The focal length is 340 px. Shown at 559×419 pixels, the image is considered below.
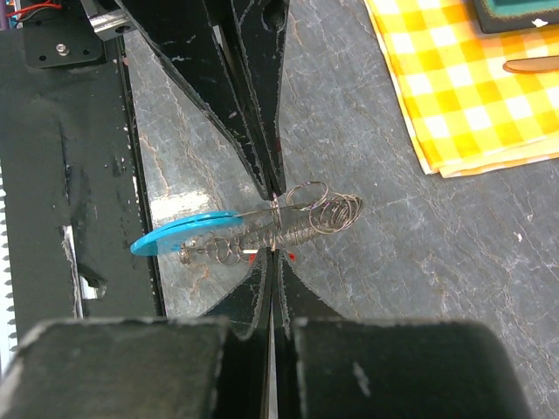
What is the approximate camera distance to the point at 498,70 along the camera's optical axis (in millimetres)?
374

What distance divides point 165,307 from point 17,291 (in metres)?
0.124

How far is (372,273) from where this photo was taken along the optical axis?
12.56 inches

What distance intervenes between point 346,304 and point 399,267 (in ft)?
0.205

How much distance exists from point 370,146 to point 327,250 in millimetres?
116

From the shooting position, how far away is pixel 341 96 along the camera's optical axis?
1.165ft

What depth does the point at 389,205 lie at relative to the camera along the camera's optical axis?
1.097ft

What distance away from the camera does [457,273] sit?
0.326 m

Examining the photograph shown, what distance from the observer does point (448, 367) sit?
1.22 inches

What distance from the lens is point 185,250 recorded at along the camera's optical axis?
0.304 m

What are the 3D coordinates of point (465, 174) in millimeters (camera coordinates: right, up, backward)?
(190, 37, -343)

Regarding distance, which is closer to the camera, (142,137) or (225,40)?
(225,40)

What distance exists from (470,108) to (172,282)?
0.349m

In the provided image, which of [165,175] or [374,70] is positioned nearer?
[165,175]

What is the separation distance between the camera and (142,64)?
13.55 inches

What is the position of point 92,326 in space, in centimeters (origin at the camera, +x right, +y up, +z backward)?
(-1.9, -1.2, -3.4)

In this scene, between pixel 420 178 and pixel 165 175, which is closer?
pixel 165 175
